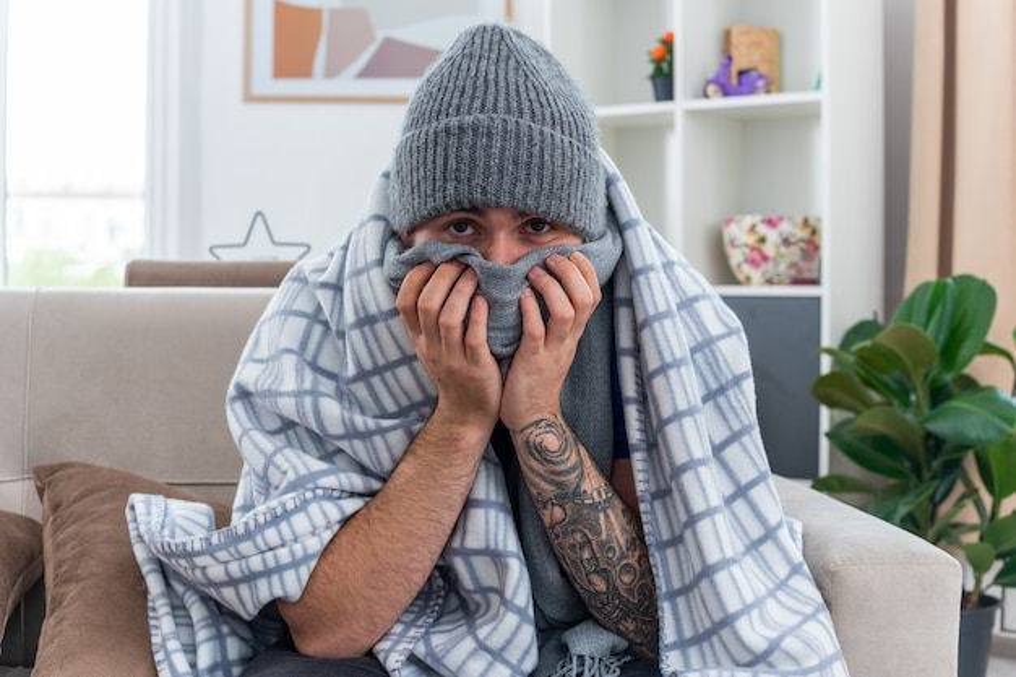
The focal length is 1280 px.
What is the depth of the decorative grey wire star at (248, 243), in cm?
363.5
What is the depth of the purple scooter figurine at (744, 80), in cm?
301.2
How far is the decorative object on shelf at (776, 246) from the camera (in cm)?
290.0
